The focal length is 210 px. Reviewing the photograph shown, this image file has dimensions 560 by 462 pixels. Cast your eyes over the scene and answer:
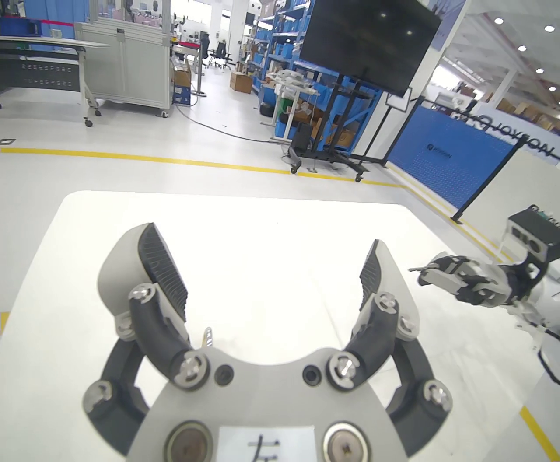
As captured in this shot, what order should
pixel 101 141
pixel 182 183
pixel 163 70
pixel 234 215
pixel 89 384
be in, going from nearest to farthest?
pixel 89 384 < pixel 234 215 < pixel 182 183 < pixel 101 141 < pixel 163 70

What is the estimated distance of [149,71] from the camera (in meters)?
2.410

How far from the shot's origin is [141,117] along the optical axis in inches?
99.49

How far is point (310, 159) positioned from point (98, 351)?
293.2 centimetres

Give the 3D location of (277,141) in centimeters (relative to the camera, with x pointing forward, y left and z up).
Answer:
(312.7, -8.5, 136.1)

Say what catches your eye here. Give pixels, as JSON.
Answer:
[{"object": "key", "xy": [413, 270]}]

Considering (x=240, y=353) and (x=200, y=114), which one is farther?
(x=200, y=114)

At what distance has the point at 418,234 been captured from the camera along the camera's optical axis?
642mm

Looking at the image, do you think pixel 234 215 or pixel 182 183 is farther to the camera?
pixel 182 183

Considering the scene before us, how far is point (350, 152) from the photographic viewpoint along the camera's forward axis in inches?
122.77

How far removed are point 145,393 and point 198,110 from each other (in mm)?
3855

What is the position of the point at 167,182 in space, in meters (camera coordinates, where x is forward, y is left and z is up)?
(1.696, 0.855, 0.405)

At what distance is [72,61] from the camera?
175.2cm

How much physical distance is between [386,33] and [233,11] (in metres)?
5.929

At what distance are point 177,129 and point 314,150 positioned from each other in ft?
5.668

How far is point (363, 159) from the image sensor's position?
3.065 meters

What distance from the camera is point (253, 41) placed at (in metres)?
5.765

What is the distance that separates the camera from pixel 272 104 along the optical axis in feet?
14.633
